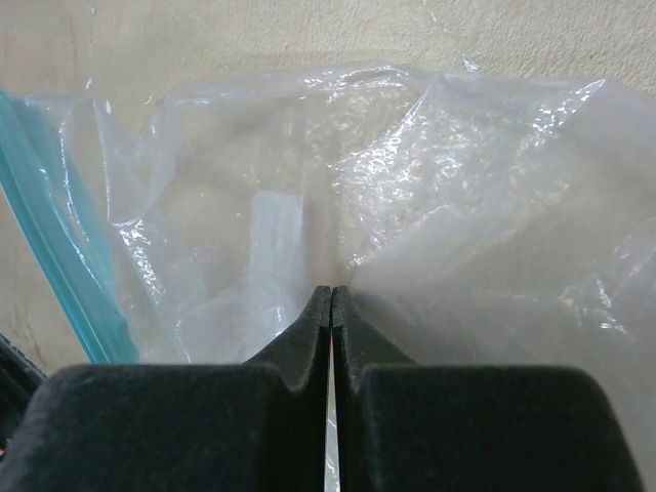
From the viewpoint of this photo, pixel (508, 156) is 11.3 centimeters away.
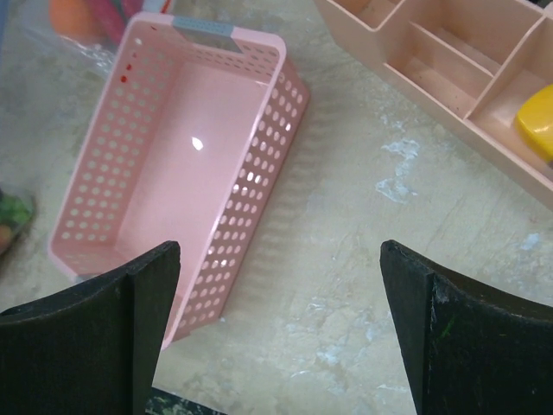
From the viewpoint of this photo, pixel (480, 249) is 27.6 centimeters away.
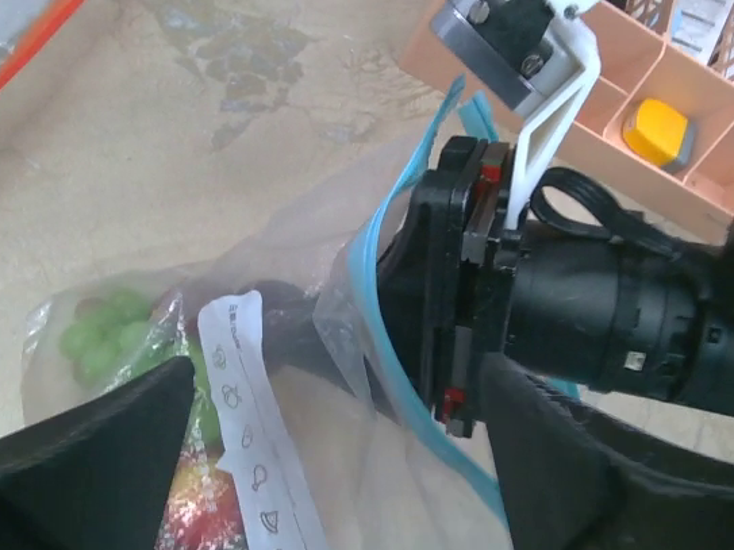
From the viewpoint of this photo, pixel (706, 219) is 43.9 centimeters away.
